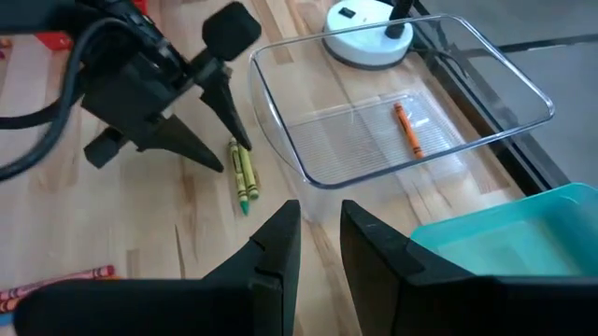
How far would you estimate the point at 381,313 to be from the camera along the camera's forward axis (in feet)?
0.235

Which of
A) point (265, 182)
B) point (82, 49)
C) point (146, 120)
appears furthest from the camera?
point (265, 182)

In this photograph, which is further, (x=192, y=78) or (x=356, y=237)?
(x=192, y=78)

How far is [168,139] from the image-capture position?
0.267 metres

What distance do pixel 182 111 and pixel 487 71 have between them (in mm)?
366

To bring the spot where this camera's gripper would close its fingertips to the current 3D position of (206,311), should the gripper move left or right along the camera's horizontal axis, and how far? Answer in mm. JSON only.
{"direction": "left", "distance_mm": 21}

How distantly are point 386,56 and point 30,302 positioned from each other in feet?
1.420

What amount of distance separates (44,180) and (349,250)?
336 mm

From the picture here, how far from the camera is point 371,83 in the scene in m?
0.404

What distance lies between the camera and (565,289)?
1.39 inches

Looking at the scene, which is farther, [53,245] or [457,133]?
[457,133]

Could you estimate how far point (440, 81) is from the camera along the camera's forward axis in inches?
16.22

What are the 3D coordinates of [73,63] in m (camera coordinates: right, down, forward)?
(-0.121, -0.055, 0.163)

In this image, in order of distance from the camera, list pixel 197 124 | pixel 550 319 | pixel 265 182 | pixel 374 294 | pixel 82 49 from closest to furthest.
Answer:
pixel 550 319
pixel 374 294
pixel 82 49
pixel 265 182
pixel 197 124

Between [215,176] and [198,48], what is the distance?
21.0cm

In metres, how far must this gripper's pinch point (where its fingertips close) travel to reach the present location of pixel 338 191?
0.207

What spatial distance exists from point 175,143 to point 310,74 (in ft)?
0.691

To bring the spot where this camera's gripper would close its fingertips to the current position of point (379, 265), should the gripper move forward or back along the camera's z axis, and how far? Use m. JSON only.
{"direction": "back", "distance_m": 0.038}

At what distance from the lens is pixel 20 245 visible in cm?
26.4

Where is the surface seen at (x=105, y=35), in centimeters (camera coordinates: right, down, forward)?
(-12.7, -8.6, 19.9)

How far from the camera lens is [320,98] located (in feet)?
1.257

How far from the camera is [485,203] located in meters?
0.317

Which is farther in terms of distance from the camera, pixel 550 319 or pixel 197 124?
pixel 197 124

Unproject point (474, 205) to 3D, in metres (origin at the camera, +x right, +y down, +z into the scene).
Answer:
(0.185, 0.042, 0.315)

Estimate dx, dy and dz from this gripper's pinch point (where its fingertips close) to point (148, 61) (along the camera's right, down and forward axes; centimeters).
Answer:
(-10.4, -8.4, 8.0)

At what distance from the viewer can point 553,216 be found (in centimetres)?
29.5

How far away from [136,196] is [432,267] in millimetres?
298
